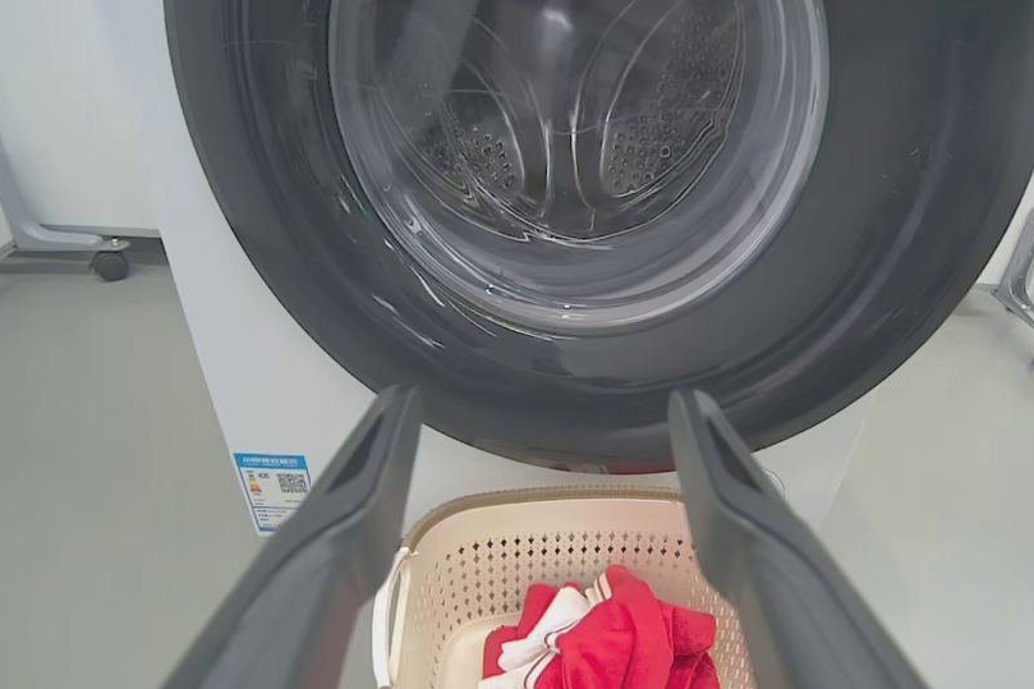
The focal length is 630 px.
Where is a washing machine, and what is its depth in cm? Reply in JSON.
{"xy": [592, 113], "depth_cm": 45.3}
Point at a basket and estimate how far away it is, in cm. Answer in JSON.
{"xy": [501, 541], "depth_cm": 53.1}
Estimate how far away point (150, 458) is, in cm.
72.2
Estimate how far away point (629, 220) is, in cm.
47.8
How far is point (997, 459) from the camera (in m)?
0.798
